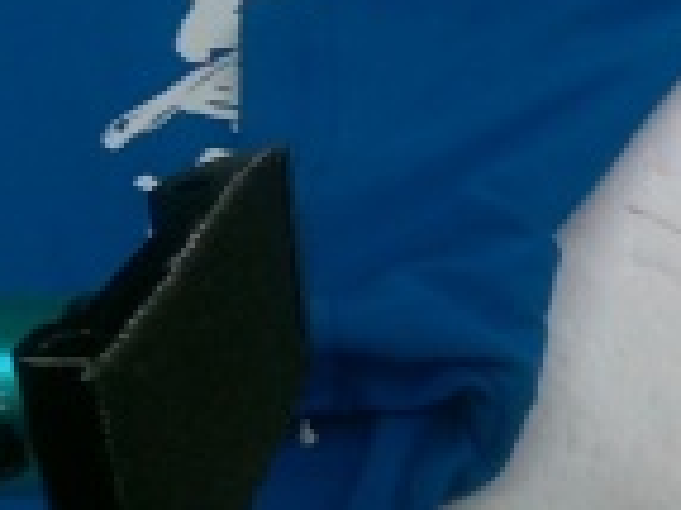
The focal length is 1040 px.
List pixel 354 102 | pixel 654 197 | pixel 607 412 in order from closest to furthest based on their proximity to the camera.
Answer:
pixel 607 412, pixel 654 197, pixel 354 102

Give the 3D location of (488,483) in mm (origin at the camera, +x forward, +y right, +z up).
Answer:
(155, 22, -34)

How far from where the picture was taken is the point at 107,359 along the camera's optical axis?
0.08 metres

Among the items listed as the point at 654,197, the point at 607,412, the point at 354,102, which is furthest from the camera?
the point at 354,102

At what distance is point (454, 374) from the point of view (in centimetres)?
15.7

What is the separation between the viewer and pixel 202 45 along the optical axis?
23.3cm

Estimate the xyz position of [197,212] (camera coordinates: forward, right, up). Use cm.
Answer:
(9.5, -1.2, 0.4)

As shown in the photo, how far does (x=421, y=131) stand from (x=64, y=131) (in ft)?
0.24

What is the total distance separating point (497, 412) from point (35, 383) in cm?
9.0

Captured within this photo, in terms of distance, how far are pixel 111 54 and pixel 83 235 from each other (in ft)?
0.17

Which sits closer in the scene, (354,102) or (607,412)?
(607,412)

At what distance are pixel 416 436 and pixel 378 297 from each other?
0.080ft

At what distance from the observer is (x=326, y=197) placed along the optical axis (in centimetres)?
19.5

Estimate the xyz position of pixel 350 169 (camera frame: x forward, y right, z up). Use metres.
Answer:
(0.198, 0.003, 0.016)

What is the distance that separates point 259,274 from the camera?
102 millimetres

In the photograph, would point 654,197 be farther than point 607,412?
Yes

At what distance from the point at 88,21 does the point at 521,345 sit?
13.7cm

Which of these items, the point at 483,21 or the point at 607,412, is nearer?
the point at 607,412

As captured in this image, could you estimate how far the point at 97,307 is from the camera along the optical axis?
0.274 ft

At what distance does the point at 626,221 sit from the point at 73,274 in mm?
99

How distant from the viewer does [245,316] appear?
0.10 metres

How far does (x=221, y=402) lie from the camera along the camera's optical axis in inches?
3.68

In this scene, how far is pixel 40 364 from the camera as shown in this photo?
7.6cm
